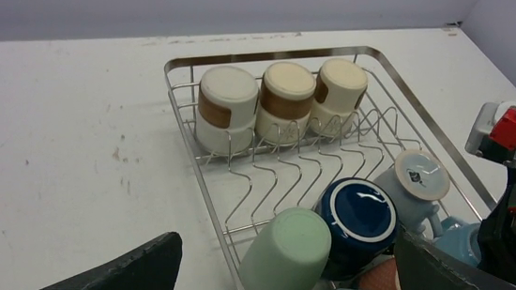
To hold on to the light blue cup at column 458, row 241 with a single half-width crop, which side should I cut away, left or right? -> left
Scanning the image column by column from right to left, which do you reach first, the light blue cup at column 458, row 241 or the sage green cup at column 282, row 265? -> the light blue cup
